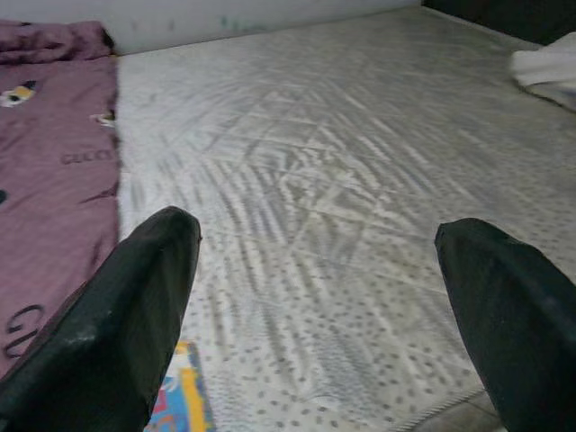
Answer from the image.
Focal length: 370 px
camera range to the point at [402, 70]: 1.07m
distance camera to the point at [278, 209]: 0.64m
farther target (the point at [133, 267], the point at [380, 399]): the point at [380, 399]
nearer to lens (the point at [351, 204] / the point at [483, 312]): the point at [483, 312]
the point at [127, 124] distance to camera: 0.88m
